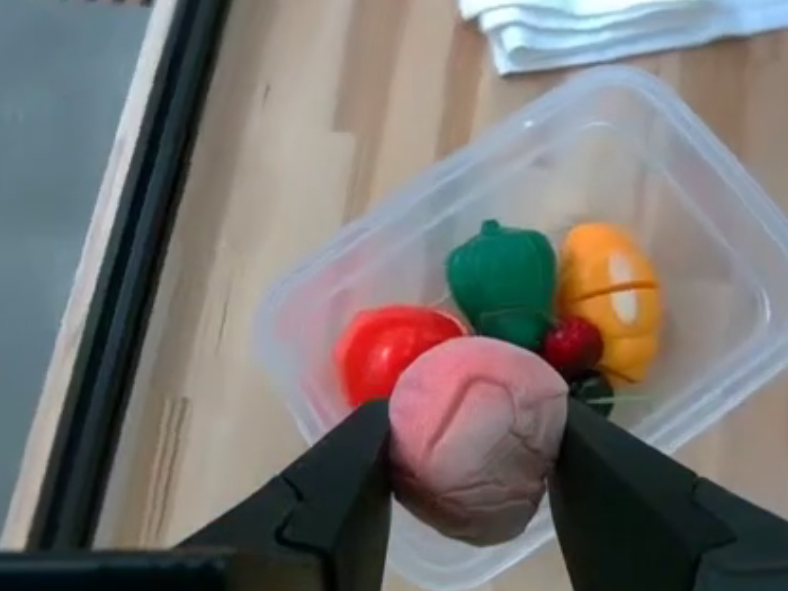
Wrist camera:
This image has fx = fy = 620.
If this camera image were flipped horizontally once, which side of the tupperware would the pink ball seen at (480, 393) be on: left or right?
right
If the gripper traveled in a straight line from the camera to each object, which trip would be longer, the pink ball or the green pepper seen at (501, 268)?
the green pepper
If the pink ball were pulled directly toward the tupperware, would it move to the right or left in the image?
right
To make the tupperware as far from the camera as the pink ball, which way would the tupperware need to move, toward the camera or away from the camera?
toward the camera
